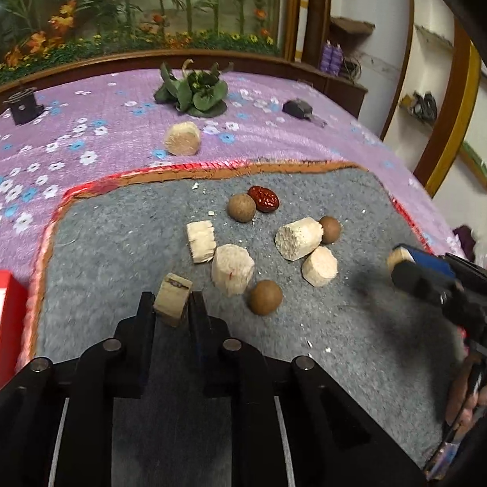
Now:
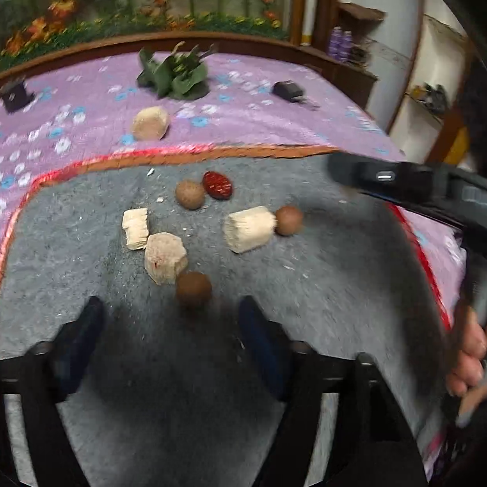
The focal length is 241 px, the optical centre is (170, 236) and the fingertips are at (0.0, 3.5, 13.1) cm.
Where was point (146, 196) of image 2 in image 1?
[195, 210]
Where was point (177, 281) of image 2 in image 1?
[247, 291]
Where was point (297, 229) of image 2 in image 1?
[337, 237]
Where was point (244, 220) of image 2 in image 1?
[300, 230]
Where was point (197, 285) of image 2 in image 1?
[273, 292]
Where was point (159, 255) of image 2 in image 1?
[232, 266]
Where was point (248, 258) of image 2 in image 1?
[300, 266]
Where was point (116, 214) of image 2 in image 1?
[174, 227]
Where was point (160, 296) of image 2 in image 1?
[232, 307]
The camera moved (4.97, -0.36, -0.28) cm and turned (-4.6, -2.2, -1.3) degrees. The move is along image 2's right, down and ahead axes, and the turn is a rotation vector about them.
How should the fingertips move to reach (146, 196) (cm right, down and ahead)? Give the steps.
Match in image 1: (195, 210)
Lens distortion: small
Corrected for the turn = (195, 210) rotated by (4.6, 2.2, 1.3) degrees = (206, 191)
Parallax in x = 206 - 146 = 60 px
Pixels from centre = 206 - 170 = 36 px
Depth = (focal length * move right - pixels from centre * move ahead) / parallax = (241 * 4.97 - 36 * (-0.28)) / 60 = (1197.77 - (-10.08)) / 60 = 1207.85 / 60 = 20.1 cm
Right of the camera = (x - centre x) * depth / focal length = (146 - 170) * 20.1 / 241 = -2.0 cm
Down from the camera = (y - centre y) * depth / focal length = (196 - 236) * 20.1 / 241 = -3.3 cm
Offset = (right, down, depth) - fingertips = (-2.0, -3.3, 20.1) - (0.0, 3.5, 13.1) = (-2.0, -6.8, 7.0) cm
If I closed now, would that point be between the fingertips? no
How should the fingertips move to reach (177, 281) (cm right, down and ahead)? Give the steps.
Match in image 1: (247, 291)
Lens distortion: small
Corrected for the turn = (247, 291) rotated by (4.6, 2.2, 1.3) degrees = (255, 273)
Parallax in x = 255 - 177 = 78 px
Pixels from centre = 255 - 170 = 85 px
Depth = (focal length * move right - pixels from centre * move ahead) / parallax = (241 * 4.97 - 85 * (-0.28)) / 78 = (1197.77 - (-23.8)) / 78 = 1221.57 / 78 = 15.7 cm
Right of the camera = (x - centre x) * depth / focal length = (177 - 170) * 15.7 / 241 = 0.5 cm
Down from the camera = (y - centre y) * depth / focal length = (281 - 236) * 15.7 / 241 = 2.9 cm
Offset = (right, down, depth) - fingertips = (0.5, 2.9, 15.7) - (0.0, 3.5, 13.1) = (0.5, -0.6, 2.6) cm
If I closed now, would that point be between the fingertips? no
